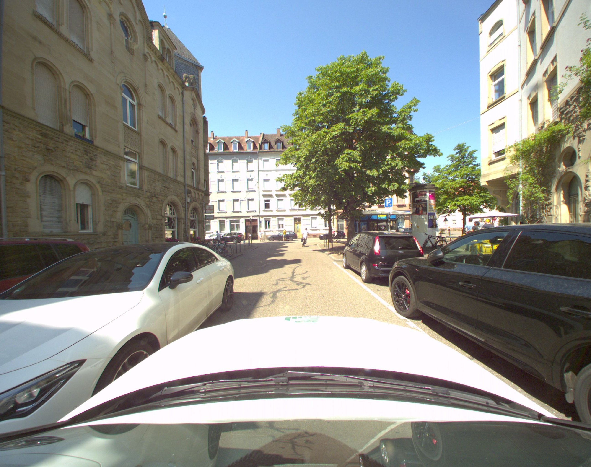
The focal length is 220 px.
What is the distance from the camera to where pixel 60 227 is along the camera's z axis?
8326 mm

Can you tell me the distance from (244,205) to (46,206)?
31942 mm

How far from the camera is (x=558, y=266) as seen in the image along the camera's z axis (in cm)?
186

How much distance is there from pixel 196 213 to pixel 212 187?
2157 cm

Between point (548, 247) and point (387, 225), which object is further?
point (387, 225)

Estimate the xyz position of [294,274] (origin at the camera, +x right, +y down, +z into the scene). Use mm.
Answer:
(-208, 1526, 8048)

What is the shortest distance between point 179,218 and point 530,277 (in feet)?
60.0

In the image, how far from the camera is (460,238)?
9.90 feet

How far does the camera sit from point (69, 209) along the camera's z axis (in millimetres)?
8502

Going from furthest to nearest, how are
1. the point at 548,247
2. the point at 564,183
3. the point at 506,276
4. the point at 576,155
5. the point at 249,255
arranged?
1. the point at 249,255
2. the point at 564,183
3. the point at 576,155
4. the point at 506,276
5. the point at 548,247

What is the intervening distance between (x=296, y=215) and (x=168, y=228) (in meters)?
25.5

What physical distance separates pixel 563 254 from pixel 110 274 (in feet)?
17.7

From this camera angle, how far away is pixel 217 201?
3942cm

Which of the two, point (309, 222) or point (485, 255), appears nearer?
point (485, 255)

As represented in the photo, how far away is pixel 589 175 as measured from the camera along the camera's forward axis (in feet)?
22.3

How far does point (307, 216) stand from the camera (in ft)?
130

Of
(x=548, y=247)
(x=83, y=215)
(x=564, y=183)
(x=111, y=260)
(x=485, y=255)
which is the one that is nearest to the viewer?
(x=548, y=247)

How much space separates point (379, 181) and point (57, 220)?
14.0 m

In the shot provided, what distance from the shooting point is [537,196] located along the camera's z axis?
938 centimetres

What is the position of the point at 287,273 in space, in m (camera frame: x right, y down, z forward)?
(-0.45, 1.53, 8.24)

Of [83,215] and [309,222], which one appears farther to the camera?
[309,222]

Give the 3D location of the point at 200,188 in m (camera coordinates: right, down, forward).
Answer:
(-8.97, -3.86, 19.91)

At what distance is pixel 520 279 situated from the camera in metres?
2.07
